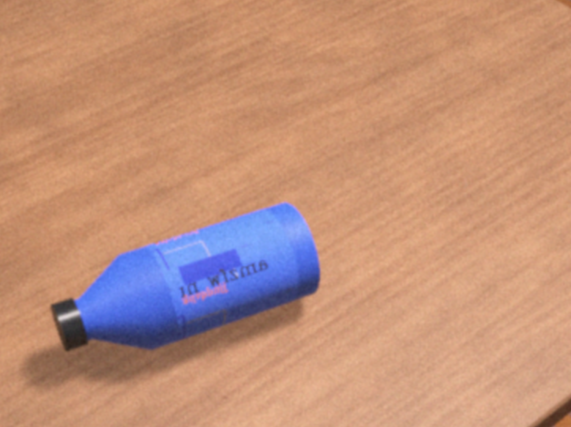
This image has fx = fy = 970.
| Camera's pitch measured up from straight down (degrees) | 45 |
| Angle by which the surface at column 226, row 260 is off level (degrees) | 26 |
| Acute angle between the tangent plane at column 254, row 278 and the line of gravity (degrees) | 34 |
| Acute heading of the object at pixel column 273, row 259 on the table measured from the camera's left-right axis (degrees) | 27 |
